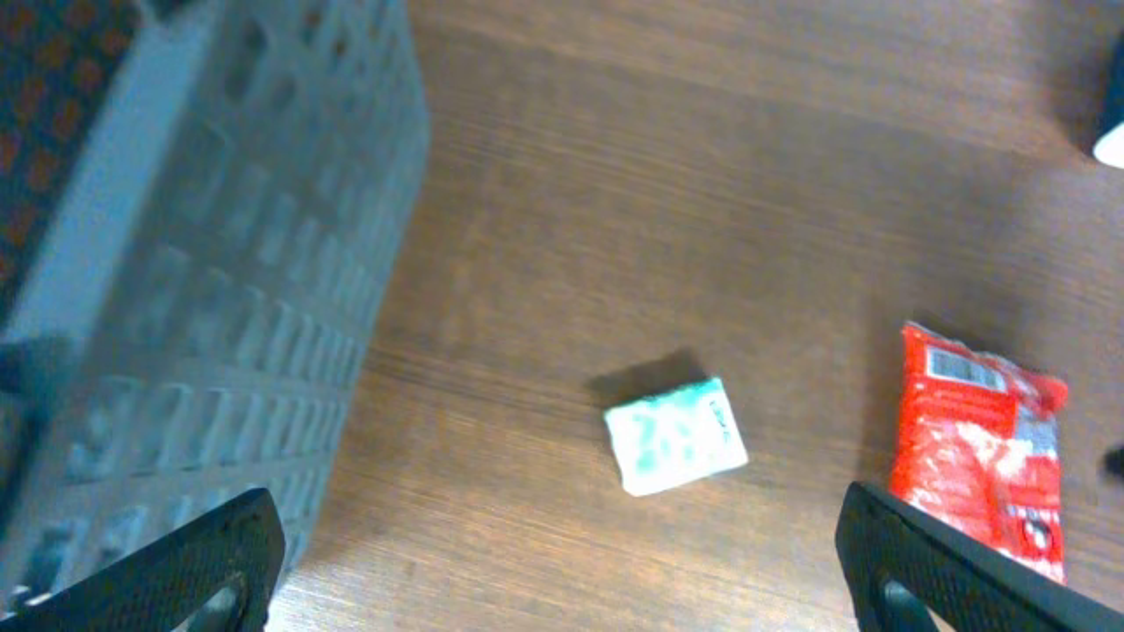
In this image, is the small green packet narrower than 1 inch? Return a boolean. false
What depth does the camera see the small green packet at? 13.5 inches
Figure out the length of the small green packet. 2.9 inches
